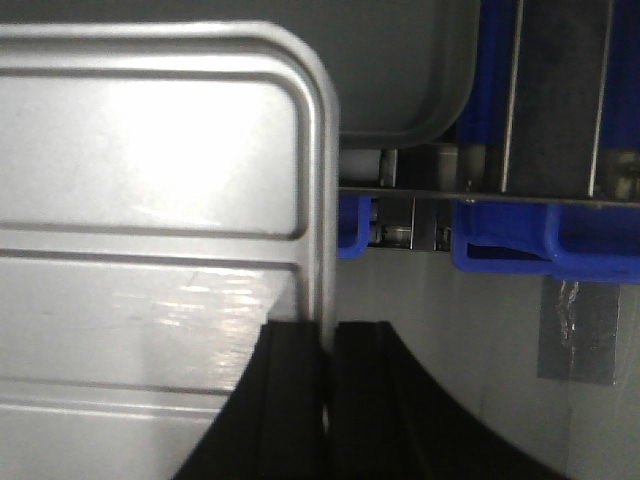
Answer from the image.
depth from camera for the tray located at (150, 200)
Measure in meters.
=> Around 0.127 m.
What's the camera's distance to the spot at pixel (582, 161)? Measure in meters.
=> Around 0.223 m.
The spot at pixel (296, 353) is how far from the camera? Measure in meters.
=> Around 0.099 m.
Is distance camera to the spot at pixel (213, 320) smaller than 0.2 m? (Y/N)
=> Y.
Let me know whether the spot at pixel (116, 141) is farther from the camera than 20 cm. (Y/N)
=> N.
